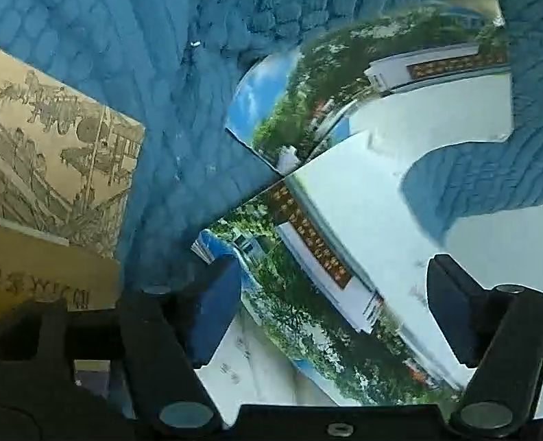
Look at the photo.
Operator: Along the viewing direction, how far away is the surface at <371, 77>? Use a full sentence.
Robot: The distance from the camera to the surface at <371, 77> comes out to 305 mm.
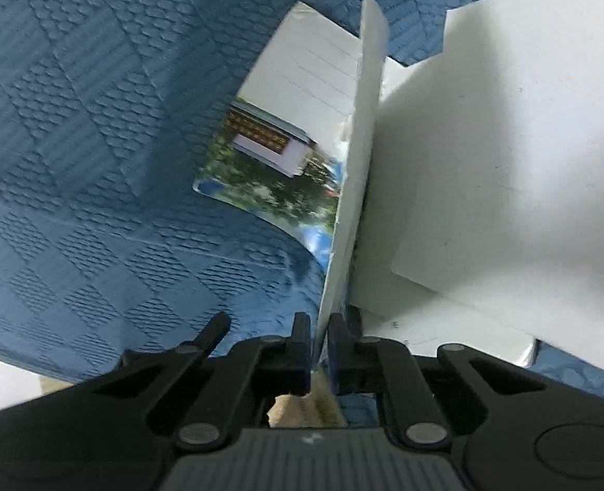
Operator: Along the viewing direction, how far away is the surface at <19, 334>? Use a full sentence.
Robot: The distance from the camera to the surface at <19, 334> comes out to 433 mm.
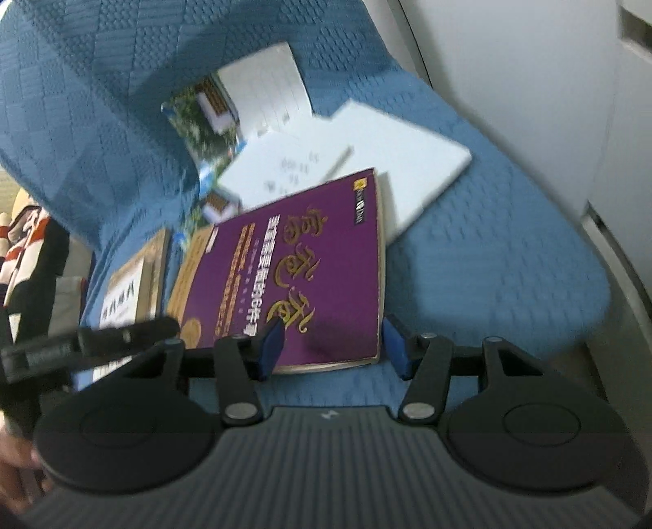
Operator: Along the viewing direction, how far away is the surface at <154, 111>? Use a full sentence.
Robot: The distance from the camera to the surface at <154, 111> comes out to 321 mm.
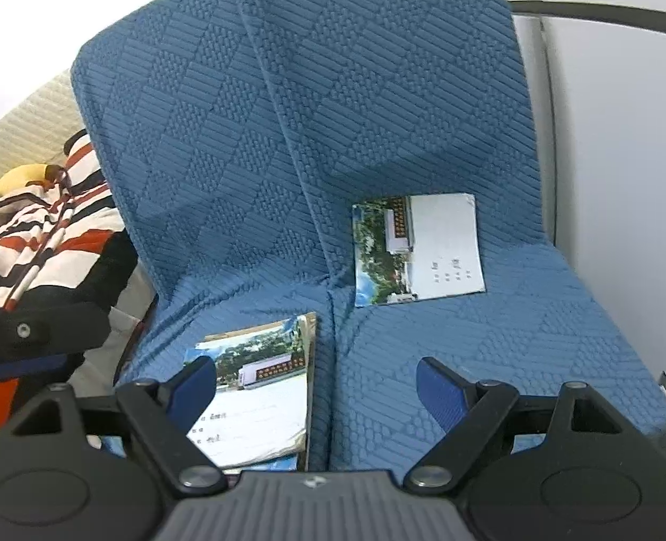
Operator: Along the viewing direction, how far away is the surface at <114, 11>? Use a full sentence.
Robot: The distance from the camera to the surface at <114, 11> comes out to 1154 mm.
